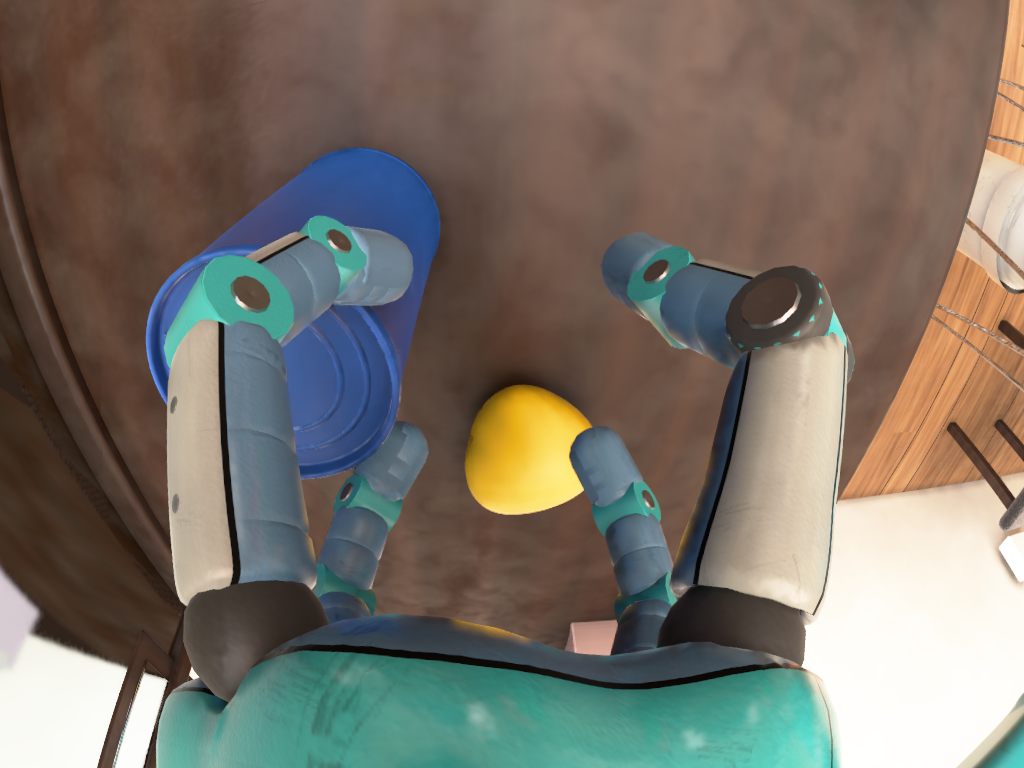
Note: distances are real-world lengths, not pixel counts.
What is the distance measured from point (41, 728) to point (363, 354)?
0.333 meters

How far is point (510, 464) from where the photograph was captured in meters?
0.219

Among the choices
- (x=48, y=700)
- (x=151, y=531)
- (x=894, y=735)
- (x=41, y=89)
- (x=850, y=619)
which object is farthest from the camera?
(x=850, y=619)

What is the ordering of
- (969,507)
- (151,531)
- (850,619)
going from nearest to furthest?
(151,531)
(850,619)
(969,507)

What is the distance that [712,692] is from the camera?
0.111 ft

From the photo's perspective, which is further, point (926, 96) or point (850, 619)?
point (850, 619)

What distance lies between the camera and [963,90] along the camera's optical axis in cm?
15.9

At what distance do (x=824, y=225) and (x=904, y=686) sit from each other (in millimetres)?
1450

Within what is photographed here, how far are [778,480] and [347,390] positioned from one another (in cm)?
10.1

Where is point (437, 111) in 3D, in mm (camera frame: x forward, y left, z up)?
(178, 28, 103)

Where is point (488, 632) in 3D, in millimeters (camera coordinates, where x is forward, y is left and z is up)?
(36, 2, -19)

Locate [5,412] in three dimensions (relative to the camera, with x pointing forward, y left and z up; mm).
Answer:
(194, 282, -16)

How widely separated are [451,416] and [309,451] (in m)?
0.133

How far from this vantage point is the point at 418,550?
0.333 meters

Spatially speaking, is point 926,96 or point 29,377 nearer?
point 926,96

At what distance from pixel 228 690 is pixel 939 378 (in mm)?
1766

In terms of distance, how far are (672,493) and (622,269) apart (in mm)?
242

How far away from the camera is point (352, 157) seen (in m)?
0.171

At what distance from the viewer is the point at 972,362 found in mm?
1182

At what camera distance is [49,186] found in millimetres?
174

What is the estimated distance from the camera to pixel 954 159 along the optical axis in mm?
181

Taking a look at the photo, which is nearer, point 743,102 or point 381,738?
point 381,738

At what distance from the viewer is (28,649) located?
0.184 meters
